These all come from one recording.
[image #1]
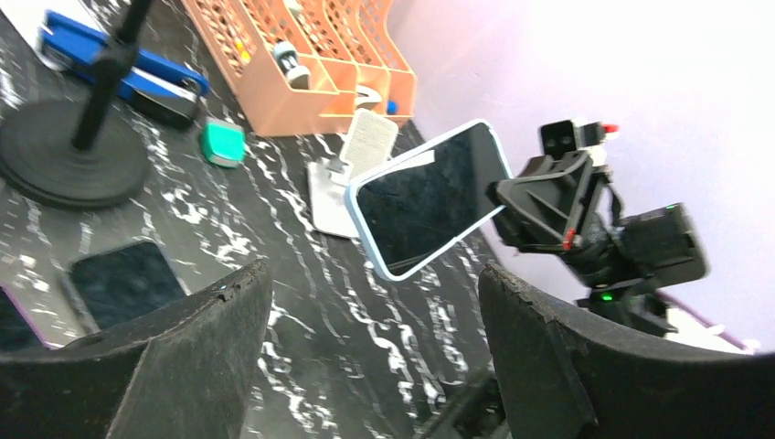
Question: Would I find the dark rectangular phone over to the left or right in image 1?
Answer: Left.

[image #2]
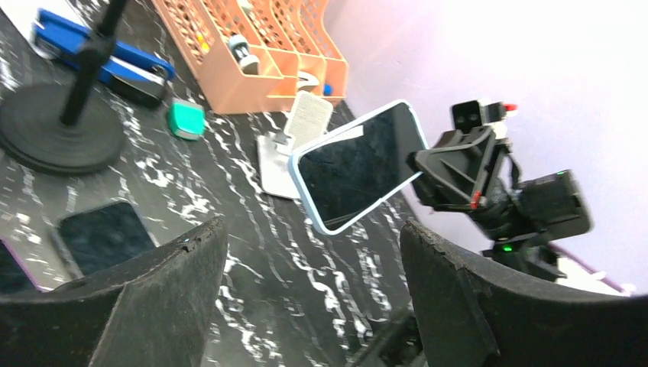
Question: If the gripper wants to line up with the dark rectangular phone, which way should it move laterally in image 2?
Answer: Left.

